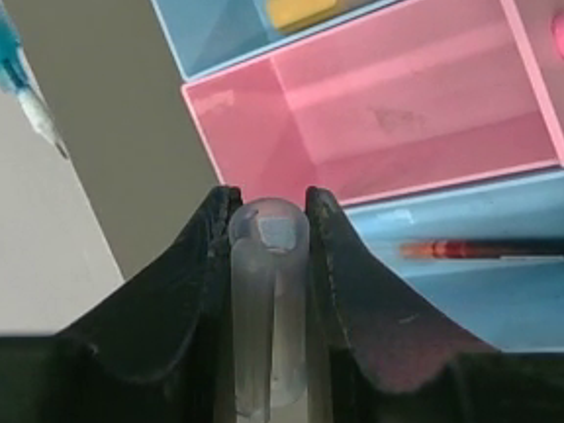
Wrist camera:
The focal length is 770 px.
Could you tell me how far apart pixel (0, 281) and pixel (214, 212) really are, in inches? Roughly is fine. 17 inches
camera to pixel (353, 281) distance pls
Answer in inches. Roughly is fine. 4 inches
Measure how much further back pixel (214, 212) is relative to pixel (351, 267). Answer in inches. Roughly is fine. 1 inch
Relative to the camera, is pixel (241, 98) farther off than pixel (49, 163)? (Y/N) N
Would pixel (341, 245) be more than 8 inches from the camera in this shot? (Y/N) N
Depth of pixel (0, 281) from the viewer, in inches? Roughly is fine. 20 inches
Find the distance between pixel (341, 245) and pixel (241, 98). Answer in inches. Roughly is fine. 11 inches
Estimate how far pixel (353, 281) lies from pixel (49, 163) in the physical scene. Answer in inches. Roughly is fine. 19 inches
